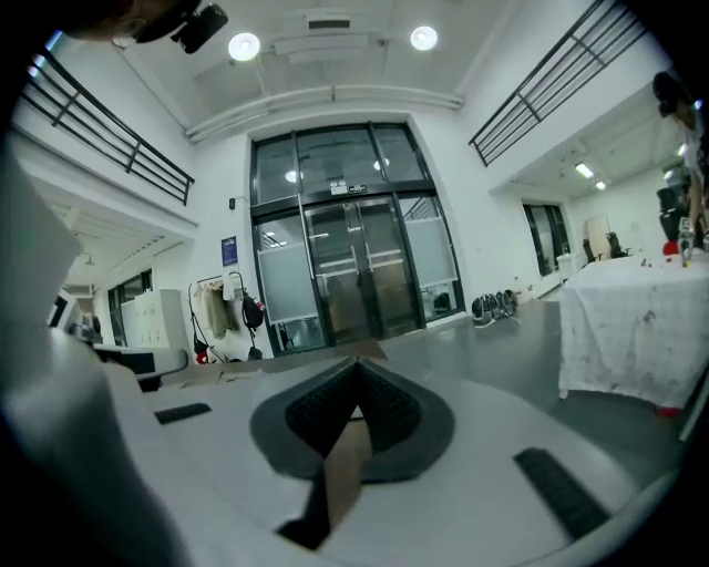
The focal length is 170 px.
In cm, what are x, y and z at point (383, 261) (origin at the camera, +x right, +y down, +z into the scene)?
(43.6, -24.5, 273.2)

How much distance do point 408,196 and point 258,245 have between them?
2.834 metres

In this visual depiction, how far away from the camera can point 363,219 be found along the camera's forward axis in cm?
274.2

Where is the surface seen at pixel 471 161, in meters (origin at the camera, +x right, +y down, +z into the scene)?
(2.385, -2.424, 2.683)

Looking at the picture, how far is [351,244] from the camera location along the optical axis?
2.708 m

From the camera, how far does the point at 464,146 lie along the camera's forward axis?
2.705 metres

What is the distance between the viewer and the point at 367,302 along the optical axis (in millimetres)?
2681

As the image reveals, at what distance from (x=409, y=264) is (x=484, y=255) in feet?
4.665

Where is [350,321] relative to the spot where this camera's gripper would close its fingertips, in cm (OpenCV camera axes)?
(-10.5, 68.0, 255.0)

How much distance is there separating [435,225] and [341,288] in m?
2.070

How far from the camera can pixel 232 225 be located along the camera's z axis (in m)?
2.255

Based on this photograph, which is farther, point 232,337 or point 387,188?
point 387,188

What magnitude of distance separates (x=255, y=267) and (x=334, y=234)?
142.6 cm

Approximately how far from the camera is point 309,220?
8.775ft

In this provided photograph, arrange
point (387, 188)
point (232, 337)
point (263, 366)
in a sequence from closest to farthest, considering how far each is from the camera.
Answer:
point (263, 366) → point (232, 337) → point (387, 188)

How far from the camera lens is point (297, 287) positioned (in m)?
2.630

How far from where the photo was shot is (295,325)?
103.55 inches

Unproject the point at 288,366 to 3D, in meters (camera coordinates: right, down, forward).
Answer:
(-0.264, 0.343, 0.570)

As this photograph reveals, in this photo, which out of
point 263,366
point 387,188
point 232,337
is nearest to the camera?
point 263,366

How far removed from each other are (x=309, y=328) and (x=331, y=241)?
4.836ft

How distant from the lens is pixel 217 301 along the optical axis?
183.4cm

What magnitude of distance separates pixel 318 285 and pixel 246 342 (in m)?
1.445

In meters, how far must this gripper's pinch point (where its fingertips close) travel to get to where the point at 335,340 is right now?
2.719

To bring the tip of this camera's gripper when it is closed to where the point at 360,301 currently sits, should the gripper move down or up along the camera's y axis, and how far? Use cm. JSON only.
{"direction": "down", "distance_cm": 35.4}

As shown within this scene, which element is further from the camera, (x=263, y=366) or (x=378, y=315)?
(x=378, y=315)

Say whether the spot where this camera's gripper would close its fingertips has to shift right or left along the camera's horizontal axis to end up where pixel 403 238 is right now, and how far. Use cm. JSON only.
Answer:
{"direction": "right", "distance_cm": 79.5}
